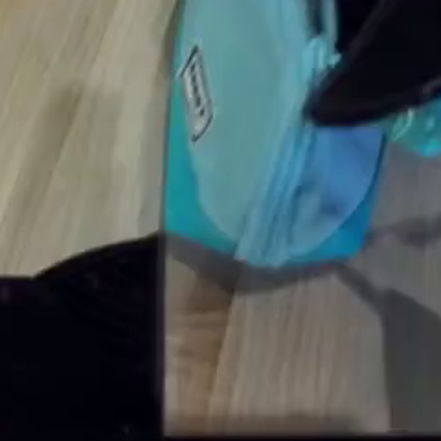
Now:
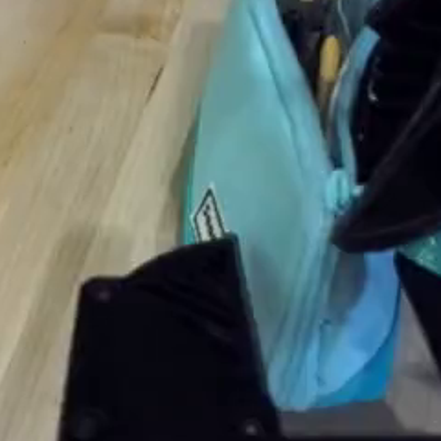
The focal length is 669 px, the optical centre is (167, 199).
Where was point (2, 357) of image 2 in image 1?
out of view
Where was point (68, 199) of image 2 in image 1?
[56, 54]
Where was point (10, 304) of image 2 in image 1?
[0, 163]
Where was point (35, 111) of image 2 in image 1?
out of view
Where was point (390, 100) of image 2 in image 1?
out of view
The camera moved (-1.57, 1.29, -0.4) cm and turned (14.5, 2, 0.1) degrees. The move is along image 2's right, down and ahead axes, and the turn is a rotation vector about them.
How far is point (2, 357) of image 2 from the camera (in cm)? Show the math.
Match in image 1: out of view, so can't triangulate
Depth ≈ 28.4 cm
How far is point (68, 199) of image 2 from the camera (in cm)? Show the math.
Match in image 1: (56, 54)
Lens distortion: small
With the camera's turn undone = (56, 54) rotated by (-14.5, -2, -0.1) degrees = (34, 225)
Disparity in x = 34 - 68 = -34 px
Pixels from centre = 34 - 167 = -133 px
Depth = (focal length · move right - pixels from centre · move ahead) / disparity = (669 · (-1.57) - (-133) · (-0.4)) / (-34) = (-1050.33 - 53.2) / (-34) = -1103.53 / (-34) = 32.5 cm
